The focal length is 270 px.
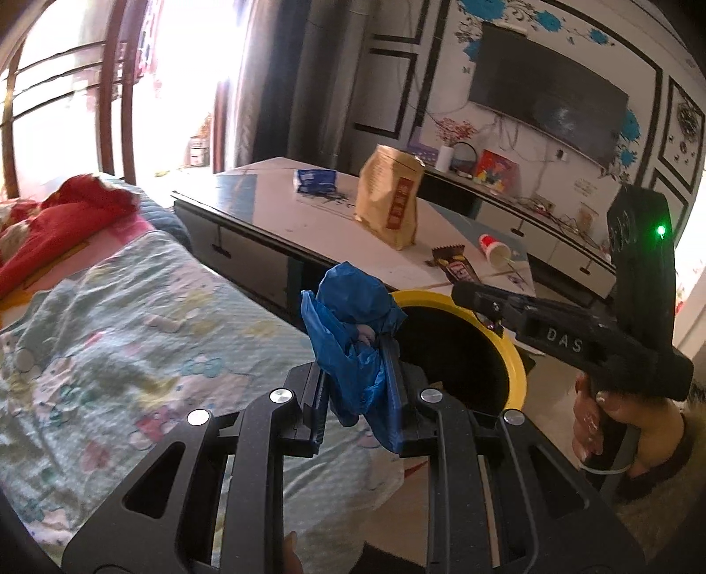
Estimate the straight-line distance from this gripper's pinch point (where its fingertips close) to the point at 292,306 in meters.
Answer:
0.703

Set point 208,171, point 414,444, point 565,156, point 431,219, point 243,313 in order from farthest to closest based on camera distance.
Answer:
point 208,171, point 565,156, point 431,219, point 243,313, point 414,444

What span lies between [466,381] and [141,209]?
92.7cm

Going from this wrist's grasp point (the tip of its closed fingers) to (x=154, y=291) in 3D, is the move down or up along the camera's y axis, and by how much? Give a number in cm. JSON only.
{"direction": "up", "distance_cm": 2.3}

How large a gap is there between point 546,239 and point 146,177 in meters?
3.419

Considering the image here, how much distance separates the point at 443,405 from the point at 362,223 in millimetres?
762

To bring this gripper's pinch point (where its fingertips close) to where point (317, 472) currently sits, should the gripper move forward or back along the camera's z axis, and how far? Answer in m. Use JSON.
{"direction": "forward", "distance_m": 0.034}

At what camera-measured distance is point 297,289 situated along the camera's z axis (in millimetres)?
754

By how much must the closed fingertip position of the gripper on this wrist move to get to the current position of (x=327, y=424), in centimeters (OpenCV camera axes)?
(-2.1, 8.1, 6.9)

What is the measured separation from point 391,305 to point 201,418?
0.292 ft

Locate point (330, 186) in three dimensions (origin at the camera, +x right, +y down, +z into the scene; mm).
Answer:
(-84, -357, 973)

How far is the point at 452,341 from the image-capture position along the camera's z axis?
0.464m

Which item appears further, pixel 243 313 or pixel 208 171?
pixel 208 171

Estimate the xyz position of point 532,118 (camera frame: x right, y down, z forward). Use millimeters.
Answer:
(1324, -1205, 1407)

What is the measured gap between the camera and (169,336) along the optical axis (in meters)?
0.229

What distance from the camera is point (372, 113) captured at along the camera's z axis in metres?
2.024

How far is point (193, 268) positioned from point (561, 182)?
2332 mm

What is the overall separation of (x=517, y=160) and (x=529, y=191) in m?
0.264

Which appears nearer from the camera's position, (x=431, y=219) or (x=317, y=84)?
(x=431, y=219)

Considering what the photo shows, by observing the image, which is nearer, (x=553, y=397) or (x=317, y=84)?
(x=553, y=397)

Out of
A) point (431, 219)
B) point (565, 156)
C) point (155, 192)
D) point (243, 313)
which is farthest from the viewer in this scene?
point (155, 192)

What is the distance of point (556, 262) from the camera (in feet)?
5.078

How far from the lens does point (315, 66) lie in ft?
5.268

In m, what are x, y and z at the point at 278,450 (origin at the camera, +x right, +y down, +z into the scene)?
(-0.019, 0.044, 0.059)

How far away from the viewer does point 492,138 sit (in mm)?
1688

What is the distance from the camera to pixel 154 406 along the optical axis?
0.166 metres

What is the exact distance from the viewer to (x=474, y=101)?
156.6cm
